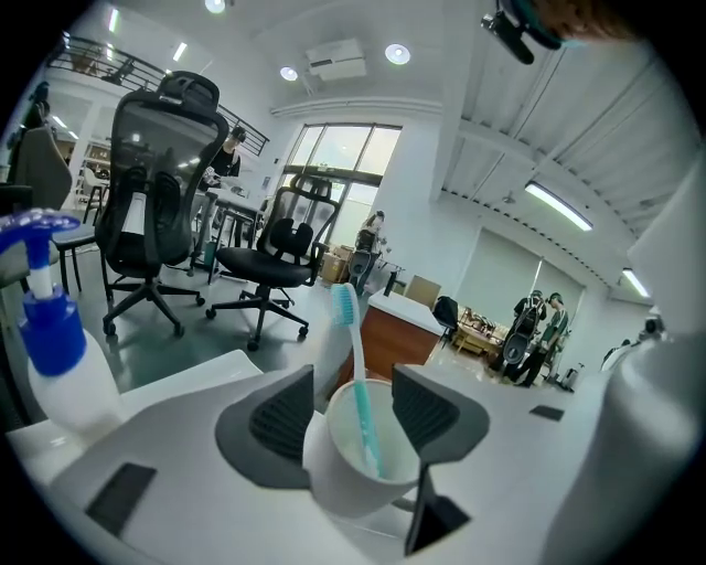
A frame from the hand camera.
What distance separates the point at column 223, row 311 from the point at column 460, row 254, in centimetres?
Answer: 378.7 centimetres.
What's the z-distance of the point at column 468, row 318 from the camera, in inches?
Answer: 112.1 inches.
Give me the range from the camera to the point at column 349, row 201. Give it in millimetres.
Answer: 3937 millimetres.
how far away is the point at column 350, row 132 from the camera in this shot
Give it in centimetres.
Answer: 380.2 centimetres.
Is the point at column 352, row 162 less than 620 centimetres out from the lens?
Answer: Yes.
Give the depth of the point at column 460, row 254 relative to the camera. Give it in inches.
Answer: 119.4 inches.
